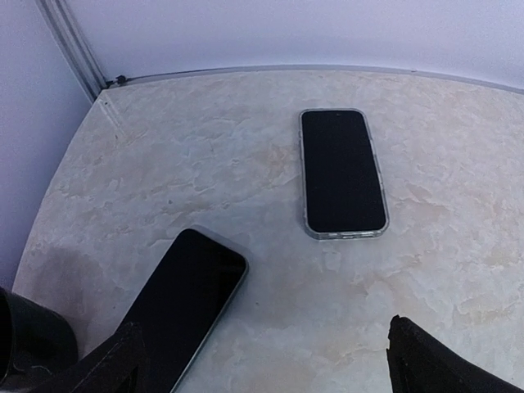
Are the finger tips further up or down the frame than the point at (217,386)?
up
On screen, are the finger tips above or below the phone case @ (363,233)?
below
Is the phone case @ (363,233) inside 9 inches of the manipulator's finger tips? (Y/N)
Y
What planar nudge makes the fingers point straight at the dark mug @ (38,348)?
left by 7 inches / down by 3 inches
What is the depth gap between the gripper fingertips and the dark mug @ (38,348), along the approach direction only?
~1 inch
